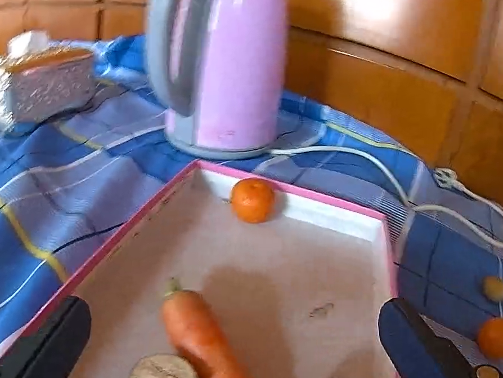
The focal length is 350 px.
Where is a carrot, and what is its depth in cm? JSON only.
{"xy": [213, 362], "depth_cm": 15.7}
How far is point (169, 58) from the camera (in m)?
0.313
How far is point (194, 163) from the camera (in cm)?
32.4
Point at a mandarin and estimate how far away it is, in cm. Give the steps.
Position in the image: (252, 200)
Opposite edges: (252, 177), (252, 222)
Span in pixels = 222 - 177 = 45 px
True span ~ 3.9 cm
Depth = focal length * true span / span in pixels = 350 * 3.9 / 45 = 30.3 cm
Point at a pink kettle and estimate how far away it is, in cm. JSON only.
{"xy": [220, 52], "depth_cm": 34.3}
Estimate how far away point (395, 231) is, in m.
0.332
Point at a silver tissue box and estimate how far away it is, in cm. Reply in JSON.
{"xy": [35, 89], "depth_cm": 39.9}
